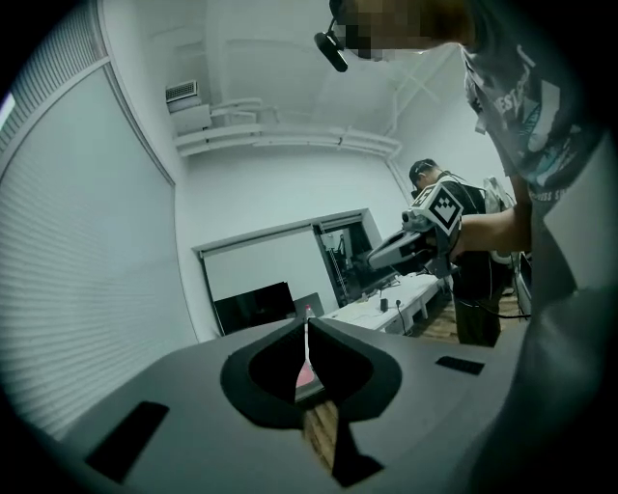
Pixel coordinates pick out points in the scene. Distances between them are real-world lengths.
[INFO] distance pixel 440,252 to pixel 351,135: 225.2 centimeters
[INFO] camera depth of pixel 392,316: 84.3 centimeters
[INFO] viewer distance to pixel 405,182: 232.8 centimeters
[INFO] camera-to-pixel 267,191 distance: 155.9 centimeters
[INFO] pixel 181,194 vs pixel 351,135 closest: Pixel 181,194
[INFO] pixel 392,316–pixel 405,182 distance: 257.5 centimeters
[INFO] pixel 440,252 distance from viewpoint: 18.5 centimeters
